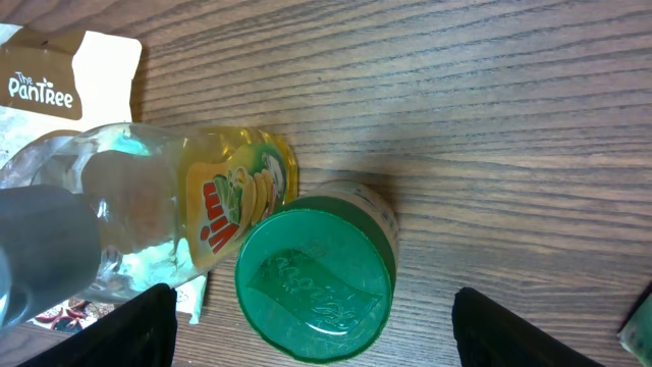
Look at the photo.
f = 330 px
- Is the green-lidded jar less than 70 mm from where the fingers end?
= Yes
